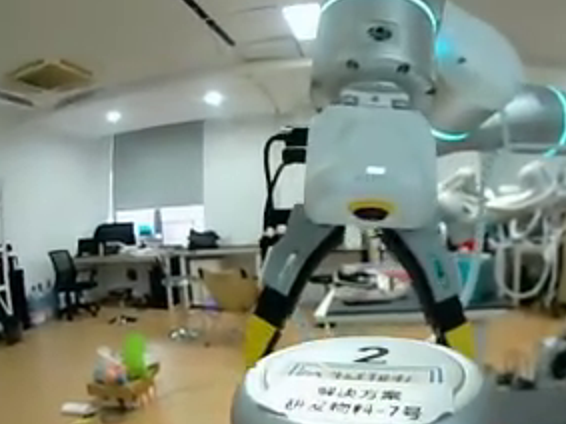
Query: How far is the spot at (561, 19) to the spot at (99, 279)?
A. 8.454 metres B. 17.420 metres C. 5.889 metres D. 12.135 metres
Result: C. 5.889 metres
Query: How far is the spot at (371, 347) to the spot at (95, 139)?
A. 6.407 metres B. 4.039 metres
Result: A. 6.407 metres
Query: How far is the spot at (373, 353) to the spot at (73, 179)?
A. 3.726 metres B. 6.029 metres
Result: B. 6.029 metres
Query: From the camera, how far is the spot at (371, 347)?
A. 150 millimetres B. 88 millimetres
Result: B. 88 millimetres
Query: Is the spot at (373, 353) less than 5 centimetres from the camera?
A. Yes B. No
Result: B. No
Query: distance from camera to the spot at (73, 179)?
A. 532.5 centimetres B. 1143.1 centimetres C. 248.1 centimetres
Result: A. 532.5 centimetres
